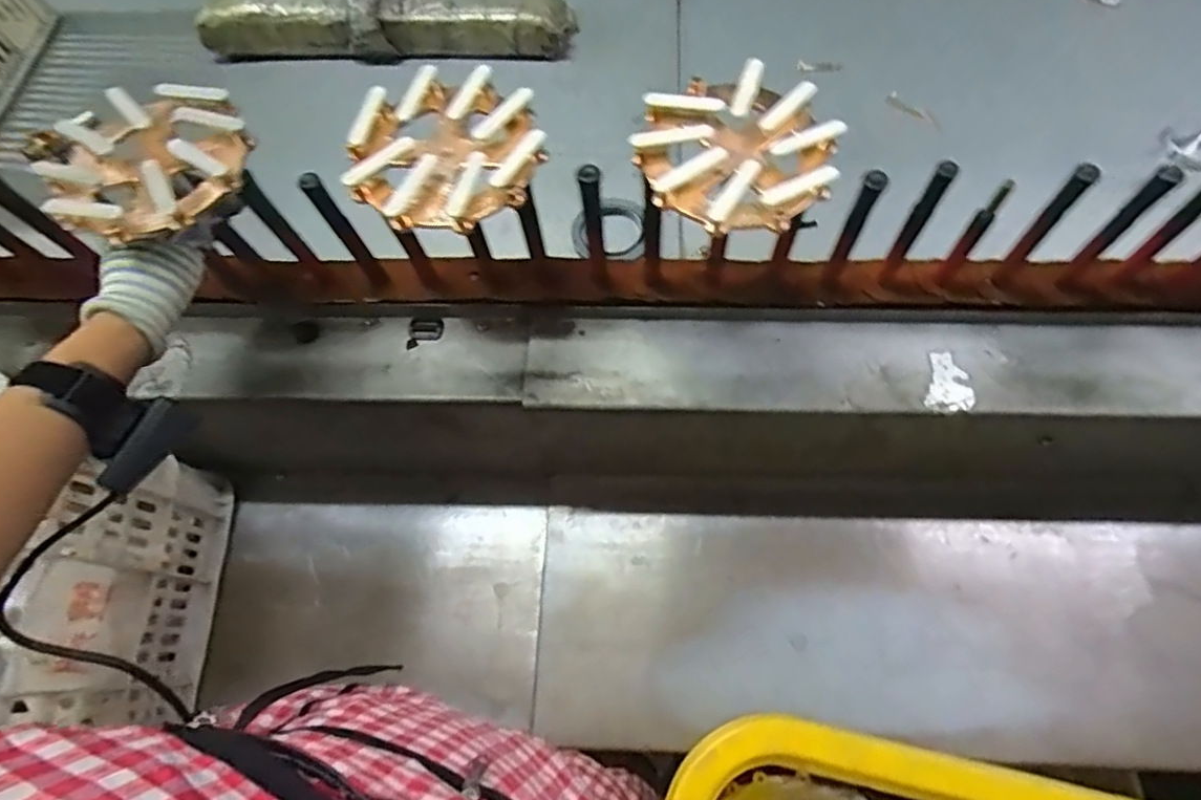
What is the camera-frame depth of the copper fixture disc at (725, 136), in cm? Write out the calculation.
Edge pixels: (630, 136), (843, 134)
Actual span parallel to the image plane ~ 14.8 cm
Span in the image = sqrt((843 - 630)**2 + (136 - 134)**2) = 213 px
Focal length ~ 640 px
Depth = focal length * actual span / span in the image = 640 * 14.8 / 213 = 44.5 cm
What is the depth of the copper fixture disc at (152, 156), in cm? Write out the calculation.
Edge pixels: (23, 149), (254, 147)
Actual span parallel to the image plane ~ 17.1 cm
Span in the image = sqrt((254 - 23)**2 + (149 - 147)**2) = 231 px
Depth = focal length * actual span / span in the image = 640 * 17.1 / 231 = 47.4 cm
